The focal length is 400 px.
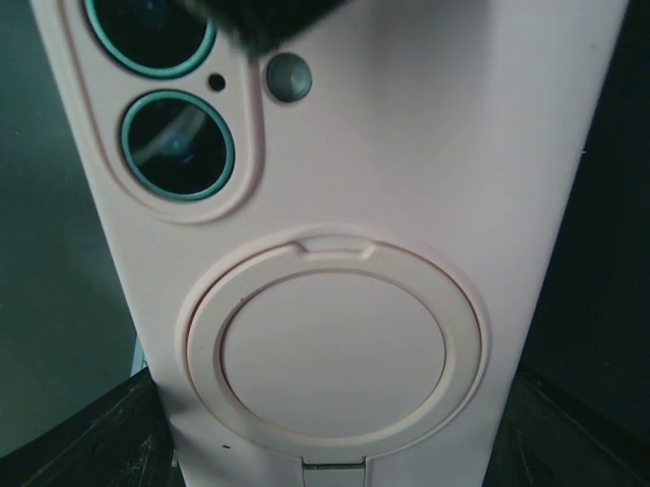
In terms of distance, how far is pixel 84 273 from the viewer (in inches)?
10.96

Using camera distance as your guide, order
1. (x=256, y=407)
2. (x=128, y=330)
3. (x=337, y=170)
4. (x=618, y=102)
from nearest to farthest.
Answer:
1. (x=337, y=170)
2. (x=256, y=407)
3. (x=618, y=102)
4. (x=128, y=330)

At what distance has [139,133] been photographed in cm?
5.8

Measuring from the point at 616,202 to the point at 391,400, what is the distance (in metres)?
0.174

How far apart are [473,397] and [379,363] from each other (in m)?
0.022

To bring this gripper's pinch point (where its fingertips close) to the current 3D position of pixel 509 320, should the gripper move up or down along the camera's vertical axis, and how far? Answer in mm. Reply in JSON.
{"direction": "up", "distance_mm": 19}

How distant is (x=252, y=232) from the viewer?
66 millimetres

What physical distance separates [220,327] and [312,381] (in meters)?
0.022

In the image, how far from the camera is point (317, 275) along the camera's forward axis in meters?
0.068

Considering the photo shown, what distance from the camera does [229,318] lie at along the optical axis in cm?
7.2

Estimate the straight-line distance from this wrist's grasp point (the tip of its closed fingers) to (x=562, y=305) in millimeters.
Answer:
158

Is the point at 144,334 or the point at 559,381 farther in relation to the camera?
the point at 559,381

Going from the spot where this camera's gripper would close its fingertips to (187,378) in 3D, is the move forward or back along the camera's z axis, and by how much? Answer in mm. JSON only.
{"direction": "back", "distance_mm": 17}

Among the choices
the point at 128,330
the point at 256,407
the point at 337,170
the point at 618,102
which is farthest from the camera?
the point at 128,330

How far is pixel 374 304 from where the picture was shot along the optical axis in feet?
0.232

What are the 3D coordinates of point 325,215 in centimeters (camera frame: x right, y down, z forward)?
(0.1, -0.5, 6.4)

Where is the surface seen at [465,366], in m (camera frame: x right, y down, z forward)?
(0.028, 0.024, 0.076)

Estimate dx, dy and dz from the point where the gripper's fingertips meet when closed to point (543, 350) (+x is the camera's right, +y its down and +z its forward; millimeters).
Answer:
(112, 21, 108)

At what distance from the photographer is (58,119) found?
0.274 m

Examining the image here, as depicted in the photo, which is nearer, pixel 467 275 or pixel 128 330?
pixel 467 275

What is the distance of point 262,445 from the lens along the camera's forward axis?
0.280 feet

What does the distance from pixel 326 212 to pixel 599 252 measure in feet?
0.611

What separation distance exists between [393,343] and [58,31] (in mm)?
71

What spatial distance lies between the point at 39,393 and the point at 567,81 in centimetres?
38.1

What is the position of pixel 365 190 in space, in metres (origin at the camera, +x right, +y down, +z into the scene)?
(0.007, -0.009, 0.062)

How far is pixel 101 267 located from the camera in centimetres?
27.4

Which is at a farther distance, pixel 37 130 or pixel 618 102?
pixel 37 130
